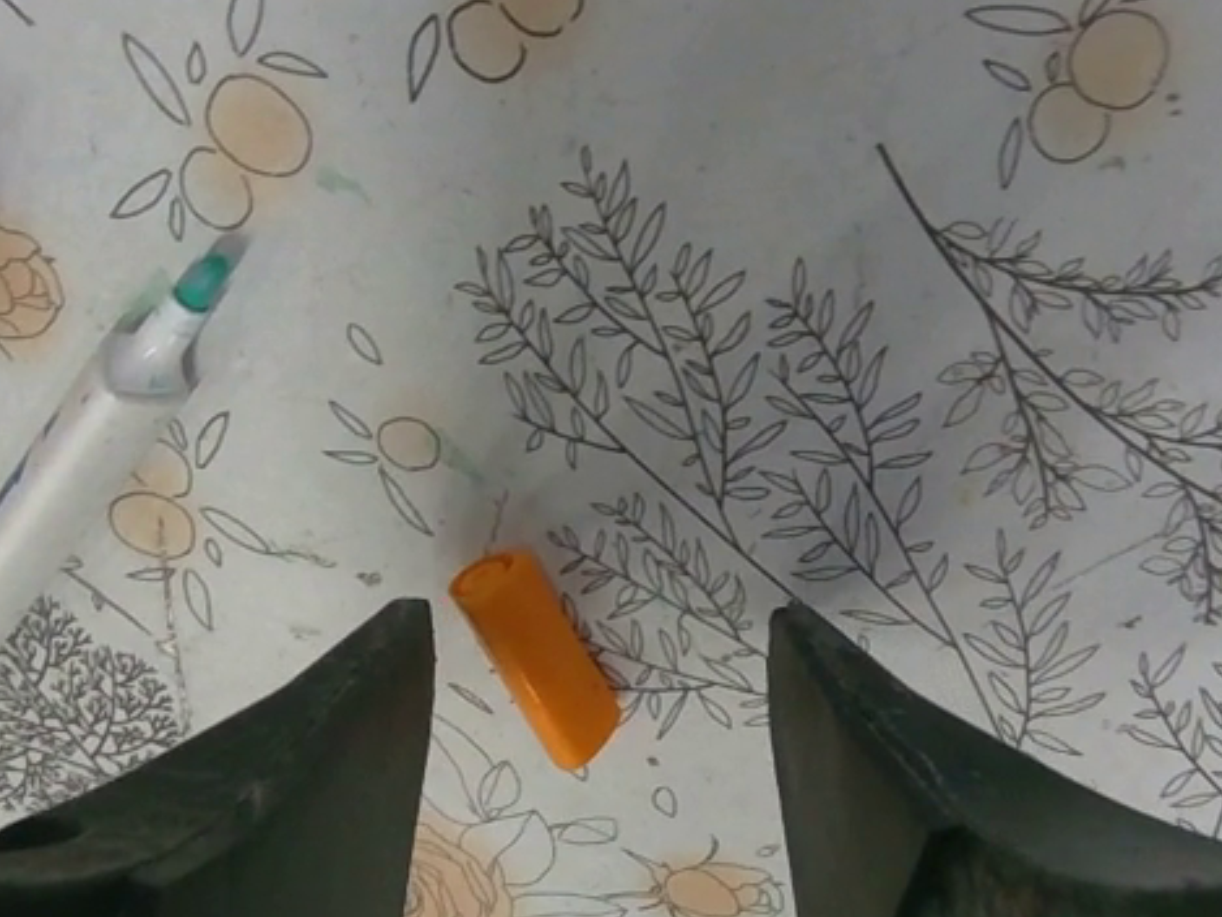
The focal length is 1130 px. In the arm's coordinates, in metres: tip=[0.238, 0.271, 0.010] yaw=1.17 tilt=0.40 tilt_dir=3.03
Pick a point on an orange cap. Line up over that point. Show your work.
Orange cap: at (532, 657)
Where the gripper would land: (604, 584)
Error right in the picture ≈ -0.009 m
Error up in the picture ≈ -0.008 m
Picture right, in the arm's axes = (cos(yaw), sin(yaw)) = (cos(1.17), sin(1.17)) = (0.390, 0.921)
Picture up, in the arm's axes = (-sin(yaw), cos(yaw)) = (-0.921, 0.390)
Move = error right · picture right + error up · picture up = -0.009 · (0.390, 0.921) + (-0.008) · (-0.921, 0.390) = (0.004, -0.011) m
New position = tip + move = (0.238, 0.271) + (0.004, -0.011) = (0.242, 0.260) m
Length of the move = √(0.004² + (-0.011)²) = 0.012 m
Lined up before the move (within 0.02 m)? 0.012 < 0.02, so yes
